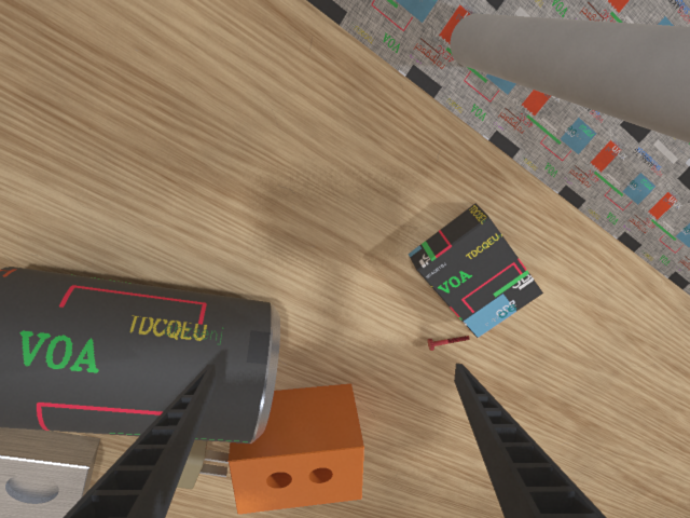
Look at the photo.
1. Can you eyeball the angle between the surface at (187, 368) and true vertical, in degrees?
approximately 53 deg
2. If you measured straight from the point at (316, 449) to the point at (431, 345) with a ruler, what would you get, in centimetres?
approximately 9 centimeters
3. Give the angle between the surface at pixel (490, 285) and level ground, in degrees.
approximately 0 deg
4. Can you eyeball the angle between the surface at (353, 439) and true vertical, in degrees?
approximately 0 deg
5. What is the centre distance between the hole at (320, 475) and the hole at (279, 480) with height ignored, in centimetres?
approximately 2 centimeters
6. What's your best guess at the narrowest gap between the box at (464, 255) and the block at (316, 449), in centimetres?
approximately 8 centimeters
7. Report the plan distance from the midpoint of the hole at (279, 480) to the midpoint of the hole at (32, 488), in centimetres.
approximately 14 centimeters
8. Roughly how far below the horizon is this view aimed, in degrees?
approximately 60 deg
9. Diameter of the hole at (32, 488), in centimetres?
approximately 3 centimeters
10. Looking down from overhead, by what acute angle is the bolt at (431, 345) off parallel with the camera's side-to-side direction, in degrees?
approximately 6 deg
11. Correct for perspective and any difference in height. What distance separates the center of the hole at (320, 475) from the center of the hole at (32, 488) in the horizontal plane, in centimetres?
approximately 16 centimeters
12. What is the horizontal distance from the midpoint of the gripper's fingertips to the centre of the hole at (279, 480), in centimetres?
approximately 11 centimeters
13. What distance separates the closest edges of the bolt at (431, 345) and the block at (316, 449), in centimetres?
approximately 5 centimeters
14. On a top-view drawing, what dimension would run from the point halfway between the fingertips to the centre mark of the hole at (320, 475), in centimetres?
approximately 10 centimeters
